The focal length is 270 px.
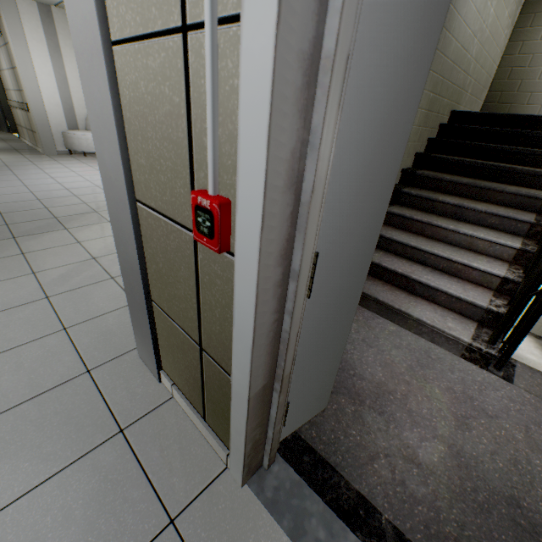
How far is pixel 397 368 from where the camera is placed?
1901 millimetres

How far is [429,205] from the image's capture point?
9.66 ft

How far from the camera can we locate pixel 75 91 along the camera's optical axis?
7.42 meters

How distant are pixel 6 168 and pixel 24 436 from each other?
277 inches

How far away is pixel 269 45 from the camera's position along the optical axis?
0.46m

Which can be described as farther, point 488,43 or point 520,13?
point 520,13

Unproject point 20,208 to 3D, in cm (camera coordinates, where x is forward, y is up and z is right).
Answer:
(387, 89, -357)

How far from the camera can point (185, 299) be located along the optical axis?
107 cm

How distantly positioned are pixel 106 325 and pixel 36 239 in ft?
6.49

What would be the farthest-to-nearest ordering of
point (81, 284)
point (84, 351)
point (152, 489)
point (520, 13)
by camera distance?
point (520, 13), point (81, 284), point (84, 351), point (152, 489)

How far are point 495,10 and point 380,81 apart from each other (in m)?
4.68

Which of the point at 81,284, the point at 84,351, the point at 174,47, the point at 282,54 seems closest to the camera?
the point at 282,54

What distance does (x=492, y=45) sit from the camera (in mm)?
3896

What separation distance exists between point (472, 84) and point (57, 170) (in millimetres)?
7985

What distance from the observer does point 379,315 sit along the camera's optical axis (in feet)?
7.93

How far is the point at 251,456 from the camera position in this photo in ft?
3.76

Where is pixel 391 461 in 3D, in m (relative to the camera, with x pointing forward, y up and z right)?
(1.37, -0.96, 0.61)

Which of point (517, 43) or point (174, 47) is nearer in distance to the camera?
point (174, 47)

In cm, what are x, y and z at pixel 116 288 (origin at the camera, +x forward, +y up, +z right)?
(243, -16, -138)

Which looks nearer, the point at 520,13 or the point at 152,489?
the point at 152,489

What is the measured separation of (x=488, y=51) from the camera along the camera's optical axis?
3.87 m

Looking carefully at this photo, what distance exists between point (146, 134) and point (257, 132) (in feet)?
1.81

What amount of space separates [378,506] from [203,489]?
0.78 metres
